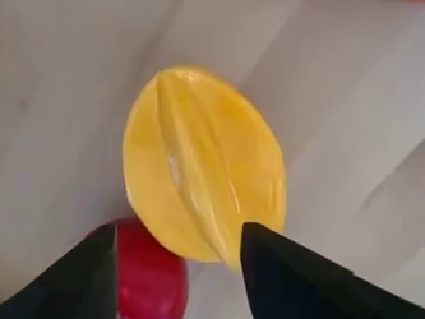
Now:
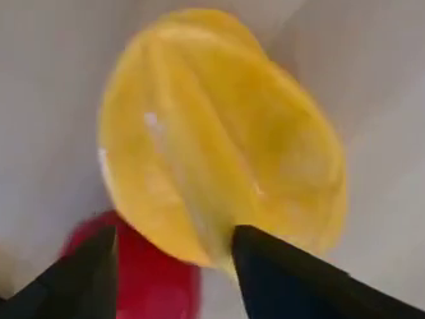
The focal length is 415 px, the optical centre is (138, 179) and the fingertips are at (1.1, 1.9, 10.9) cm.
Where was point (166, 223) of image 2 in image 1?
[168, 223]
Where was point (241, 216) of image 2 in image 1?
[226, 217]
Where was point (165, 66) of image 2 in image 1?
[175, 95]
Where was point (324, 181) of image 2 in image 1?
[276, 191]
